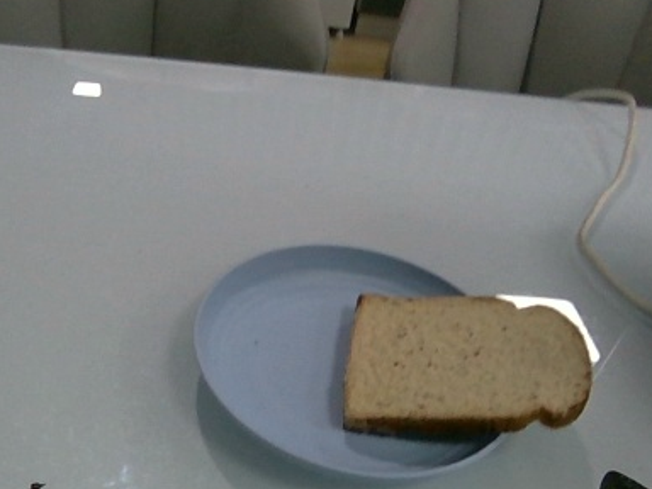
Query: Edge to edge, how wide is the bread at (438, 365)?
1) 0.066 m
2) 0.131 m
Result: 2
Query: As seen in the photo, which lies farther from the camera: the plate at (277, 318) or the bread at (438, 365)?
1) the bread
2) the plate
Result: 2
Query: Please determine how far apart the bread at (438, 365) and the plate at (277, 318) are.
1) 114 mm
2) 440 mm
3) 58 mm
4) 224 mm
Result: 1
